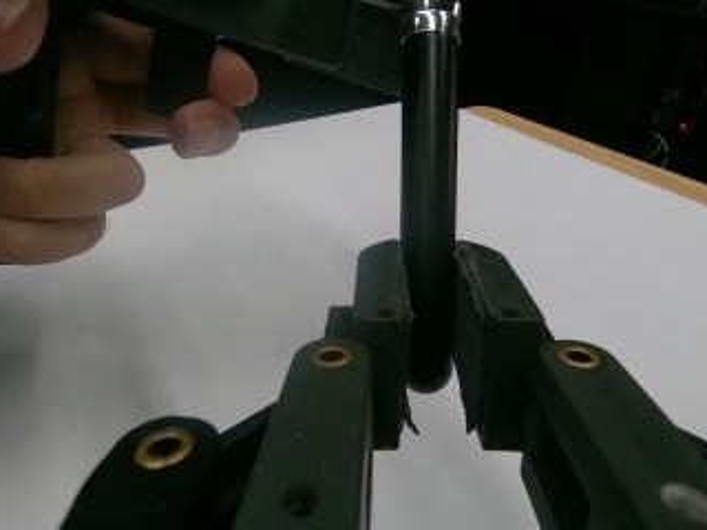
Seen from the camera, the handle near (427, 166) lies at a depth of 8 cm.
The distance of the handle near (427, 166) from point (626, 354) is about 20 cm.
Point (396, 398) appears at a camera distance of 7 cm.
